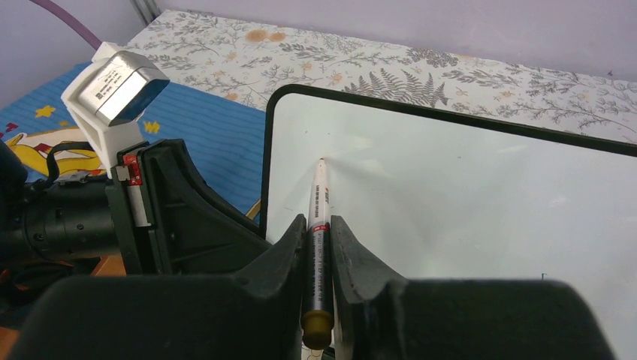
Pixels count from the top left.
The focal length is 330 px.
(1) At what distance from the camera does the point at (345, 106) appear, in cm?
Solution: 19.8 cm
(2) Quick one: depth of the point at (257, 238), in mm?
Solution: 246 mm
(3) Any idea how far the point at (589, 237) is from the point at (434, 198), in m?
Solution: 0.082 m
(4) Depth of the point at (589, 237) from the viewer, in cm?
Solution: 17.3 cm
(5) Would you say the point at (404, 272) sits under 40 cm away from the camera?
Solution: yes
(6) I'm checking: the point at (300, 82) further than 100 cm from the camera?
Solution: no
